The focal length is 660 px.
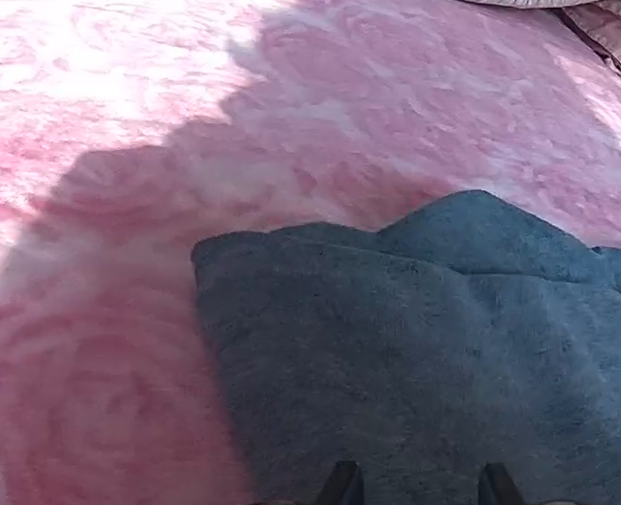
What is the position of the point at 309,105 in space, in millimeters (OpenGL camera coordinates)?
(-3, 104, -459)

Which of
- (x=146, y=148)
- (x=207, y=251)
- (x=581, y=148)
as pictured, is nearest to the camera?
(x=207, y=251)

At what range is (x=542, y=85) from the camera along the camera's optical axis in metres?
0.698

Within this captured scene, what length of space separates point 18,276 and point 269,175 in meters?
0.158

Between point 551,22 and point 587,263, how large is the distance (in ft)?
2.593

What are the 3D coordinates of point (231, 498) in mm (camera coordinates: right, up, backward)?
(-27, -76, -196)

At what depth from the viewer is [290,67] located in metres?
0.498

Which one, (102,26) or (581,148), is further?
(581,148)

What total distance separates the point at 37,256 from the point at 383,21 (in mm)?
509

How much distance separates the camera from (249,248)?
0.272 metres

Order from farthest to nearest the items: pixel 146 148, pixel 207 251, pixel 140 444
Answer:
pixel 146 148 > pixel 207 251 > pixel 140 444

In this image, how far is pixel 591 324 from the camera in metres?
0.294

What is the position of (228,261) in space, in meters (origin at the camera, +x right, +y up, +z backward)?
(-0.033, -0.003, -0.265)

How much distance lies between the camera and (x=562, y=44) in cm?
89.2

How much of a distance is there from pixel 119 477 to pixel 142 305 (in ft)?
0.256

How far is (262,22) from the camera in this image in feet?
1.802

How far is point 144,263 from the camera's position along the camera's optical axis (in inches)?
10.66

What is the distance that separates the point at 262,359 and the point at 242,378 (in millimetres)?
11

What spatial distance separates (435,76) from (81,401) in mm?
482

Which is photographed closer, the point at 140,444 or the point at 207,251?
the point at 140,444

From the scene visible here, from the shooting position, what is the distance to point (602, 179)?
54.2 centimetres

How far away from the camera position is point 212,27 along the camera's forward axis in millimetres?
508

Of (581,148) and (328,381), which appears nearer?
(328,381)
